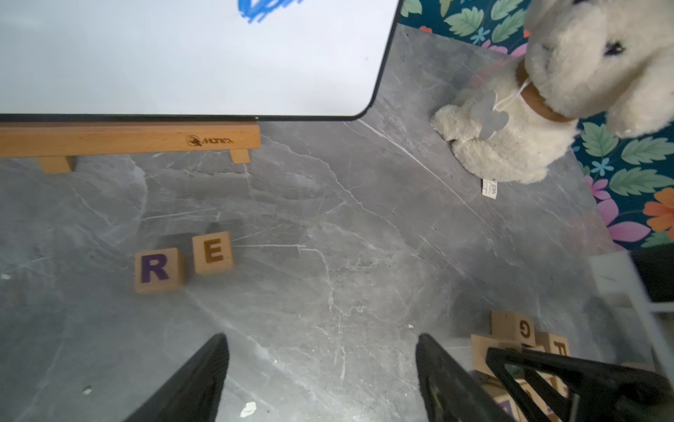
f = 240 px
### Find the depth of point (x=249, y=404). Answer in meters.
The camera is 0.200 m from point (x=249, y=404).

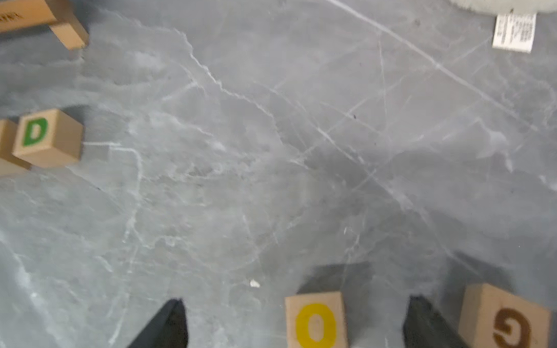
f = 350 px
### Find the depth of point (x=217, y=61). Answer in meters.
The camera is 0.280 m from point (x=217, y=61).

